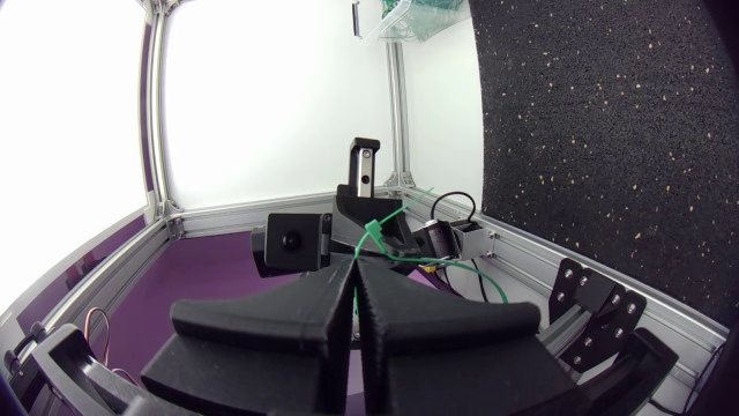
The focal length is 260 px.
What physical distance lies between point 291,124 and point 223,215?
1.084 feet

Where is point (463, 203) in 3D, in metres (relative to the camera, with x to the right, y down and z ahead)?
(0.241, 0.021, 0.571)

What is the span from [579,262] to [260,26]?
0.926 metres

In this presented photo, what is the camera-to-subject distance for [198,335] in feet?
0.115

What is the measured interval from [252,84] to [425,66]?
488mm

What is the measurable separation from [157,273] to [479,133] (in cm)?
315.9

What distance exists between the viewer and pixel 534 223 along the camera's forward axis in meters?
0.364

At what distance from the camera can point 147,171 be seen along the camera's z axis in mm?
565

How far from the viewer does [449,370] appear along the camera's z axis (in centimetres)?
3.5

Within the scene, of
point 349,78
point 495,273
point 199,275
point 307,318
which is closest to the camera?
point 307,318

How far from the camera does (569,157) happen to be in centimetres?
28.2

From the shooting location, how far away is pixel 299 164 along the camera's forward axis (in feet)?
2.485

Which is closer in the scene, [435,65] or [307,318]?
[307,318]

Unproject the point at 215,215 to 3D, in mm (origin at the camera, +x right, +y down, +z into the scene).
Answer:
(-412, 59, 675)

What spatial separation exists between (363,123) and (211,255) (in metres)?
2.754

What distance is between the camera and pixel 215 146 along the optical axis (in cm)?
66.9

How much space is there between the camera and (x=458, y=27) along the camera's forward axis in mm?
462

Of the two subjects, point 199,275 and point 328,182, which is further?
point 199,275

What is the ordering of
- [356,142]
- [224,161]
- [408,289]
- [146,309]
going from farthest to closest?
[146,309] → [224,161] → [356,142] → [408,289]

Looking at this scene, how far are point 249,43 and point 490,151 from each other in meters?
0.704

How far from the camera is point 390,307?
5.1 centimetres

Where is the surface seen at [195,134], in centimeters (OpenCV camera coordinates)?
(-47.3, -17.5, 64.3)

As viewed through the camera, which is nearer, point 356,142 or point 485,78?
point 356,142
